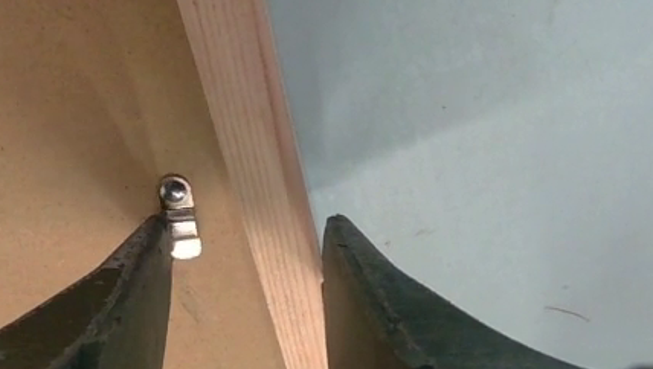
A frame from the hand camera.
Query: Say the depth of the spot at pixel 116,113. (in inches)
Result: 5.4
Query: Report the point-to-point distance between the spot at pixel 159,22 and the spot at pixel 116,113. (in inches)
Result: 0.9
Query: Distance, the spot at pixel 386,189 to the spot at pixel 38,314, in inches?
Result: 3.8
